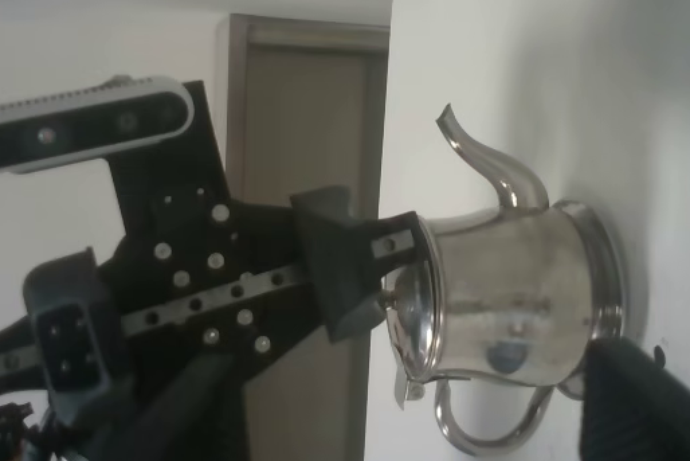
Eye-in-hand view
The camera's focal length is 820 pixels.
the spout seen at <520, 188> left-right relation to gripper:
Right.
the stainless steel teapot seen at <514, 289> lateral side:
Right.
